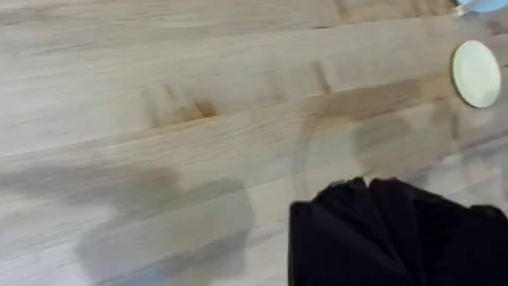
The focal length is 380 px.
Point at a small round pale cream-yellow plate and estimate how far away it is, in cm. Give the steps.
Pixel: (475, 67)
Endpoints: (466, 43), (487, 105)
Apparent size = √((487 − 466)² + (105 − 43)²) = 65 px
Physical size ≈ 11.1 cm
Depth = focal length × physical size ÷ apparent size = 380 × 11.1 ÷ 65 = 64.9 cm
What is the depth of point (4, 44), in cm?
35.2
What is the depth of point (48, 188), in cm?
35.6
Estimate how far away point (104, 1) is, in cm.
39.4
